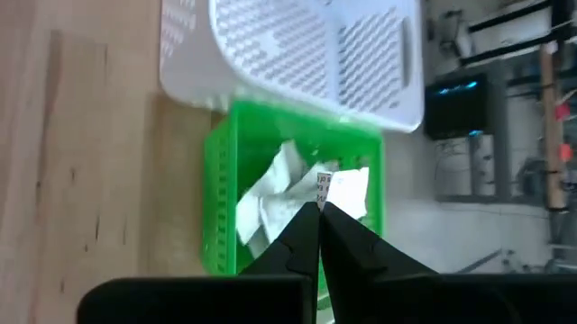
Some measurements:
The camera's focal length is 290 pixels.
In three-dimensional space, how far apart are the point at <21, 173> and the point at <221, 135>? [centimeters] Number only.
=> 9.4
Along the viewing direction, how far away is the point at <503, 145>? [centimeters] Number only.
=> 243.2
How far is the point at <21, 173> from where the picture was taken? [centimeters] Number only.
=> 13.5
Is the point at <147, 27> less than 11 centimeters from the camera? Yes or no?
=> no
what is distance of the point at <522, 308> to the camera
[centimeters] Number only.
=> 3.5
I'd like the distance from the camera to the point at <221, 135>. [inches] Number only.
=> 6.5
